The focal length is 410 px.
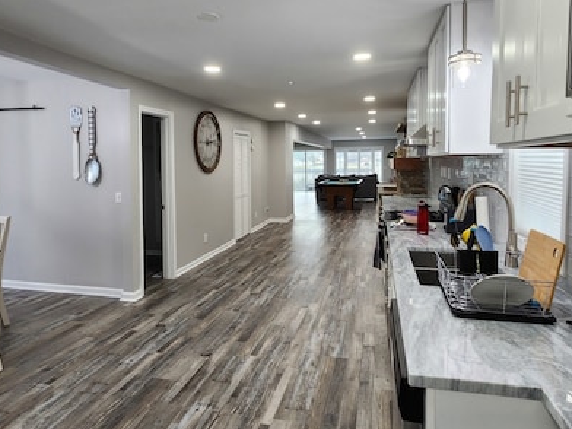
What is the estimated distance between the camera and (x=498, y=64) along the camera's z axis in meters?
1.48

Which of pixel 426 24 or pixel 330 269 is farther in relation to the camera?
pixel 330 269

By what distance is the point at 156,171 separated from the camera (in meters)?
6.28

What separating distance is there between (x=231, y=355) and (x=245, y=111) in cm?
520

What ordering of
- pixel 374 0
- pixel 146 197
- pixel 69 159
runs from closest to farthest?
pixel 374 0
pixel 69 159
pixel 146 197

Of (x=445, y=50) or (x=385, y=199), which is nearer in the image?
(x=445, y=50)

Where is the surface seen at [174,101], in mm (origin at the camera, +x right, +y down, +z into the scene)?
(-1432, -1475, 5181)

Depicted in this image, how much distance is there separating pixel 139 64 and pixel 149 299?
8.00 feet

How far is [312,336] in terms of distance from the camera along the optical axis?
3.45 metres

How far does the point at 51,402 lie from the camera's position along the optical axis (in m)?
2.63

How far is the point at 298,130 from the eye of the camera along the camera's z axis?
10675mm

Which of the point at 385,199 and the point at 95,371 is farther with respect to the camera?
the point at 385,199

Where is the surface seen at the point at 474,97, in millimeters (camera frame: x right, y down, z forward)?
(1097, -688, 2286)

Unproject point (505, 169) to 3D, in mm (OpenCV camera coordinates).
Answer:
(1357, -283, 2466)

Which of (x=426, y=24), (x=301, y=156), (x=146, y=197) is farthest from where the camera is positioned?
(x=301, y=156)

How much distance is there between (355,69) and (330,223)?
543 centimetres

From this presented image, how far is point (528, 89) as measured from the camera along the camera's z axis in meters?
1.19

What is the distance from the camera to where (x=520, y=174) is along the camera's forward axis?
2267 millimetres

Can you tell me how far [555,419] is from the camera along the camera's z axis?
942 mm

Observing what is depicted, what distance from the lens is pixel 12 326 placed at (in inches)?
152

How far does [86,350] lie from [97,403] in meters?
0.84

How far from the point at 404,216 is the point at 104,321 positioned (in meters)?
2.91

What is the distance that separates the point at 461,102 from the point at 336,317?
227 cm
